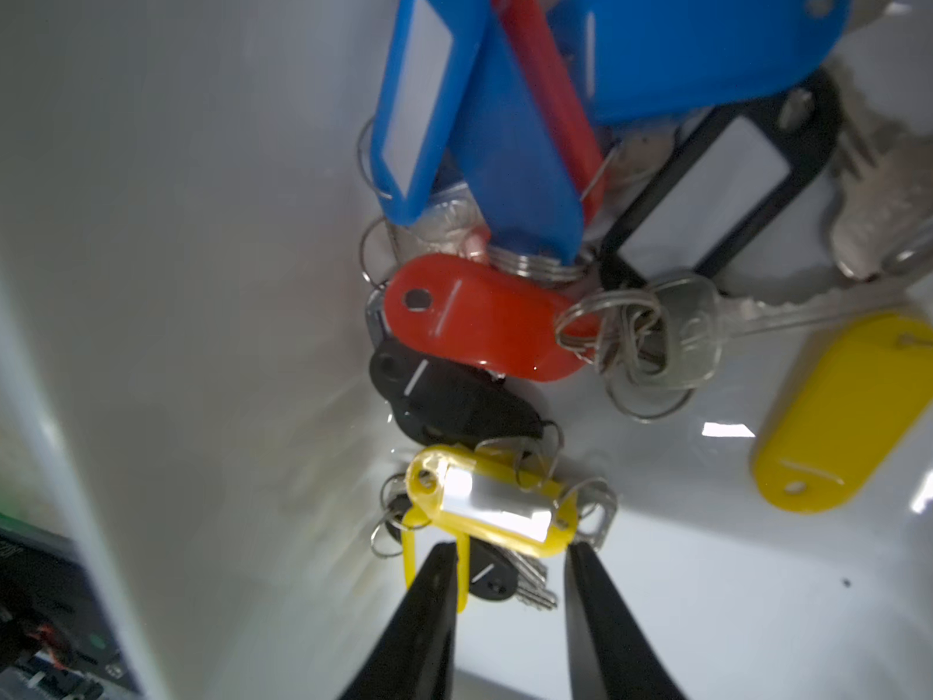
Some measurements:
<question>Suppose a depth sensor's output is colored so far things are bright and near things are dark. Which of the keys @ <487, 315> or the black tag @ <493, 579> shows up brighter?
(A) the keys (B) the black tag</question>
<answer>(B) the black tag</answer>
<question>If the two objects were actually the same size, which would look smaller in the image, the black tag @ <493, 579> or the keys @ <487, 315>?
(A) the black tag (B) the keys</question>
<answer>(A) the black tag</answer>
